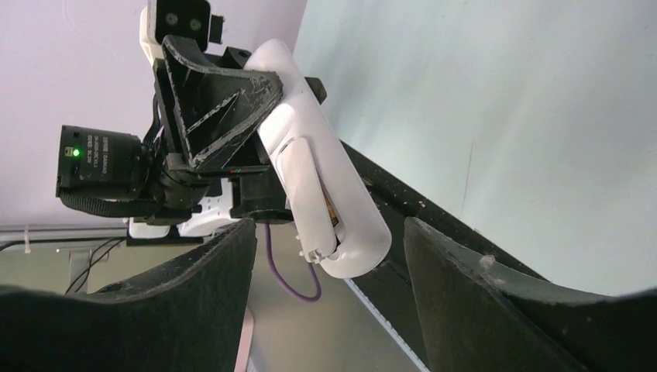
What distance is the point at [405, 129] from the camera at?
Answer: 388 mm.
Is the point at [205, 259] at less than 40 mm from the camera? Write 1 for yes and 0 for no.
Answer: 0
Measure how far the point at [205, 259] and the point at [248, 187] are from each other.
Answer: 305 mm.
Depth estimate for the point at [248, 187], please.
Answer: 393 mm.
